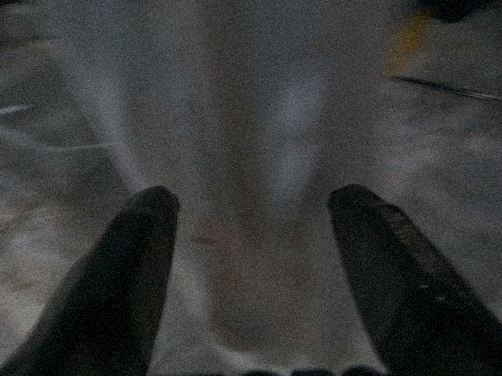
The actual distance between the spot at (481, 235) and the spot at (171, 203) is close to 94.4 centimetres.
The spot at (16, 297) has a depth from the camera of 81.9 centimetres.
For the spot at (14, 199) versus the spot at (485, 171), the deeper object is the spot at (14, 199).
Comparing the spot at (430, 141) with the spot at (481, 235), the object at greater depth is the spot at (430, 141).
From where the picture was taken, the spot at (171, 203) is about 9.3 centimetres away.
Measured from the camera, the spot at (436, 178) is 86.4 centimetres away.
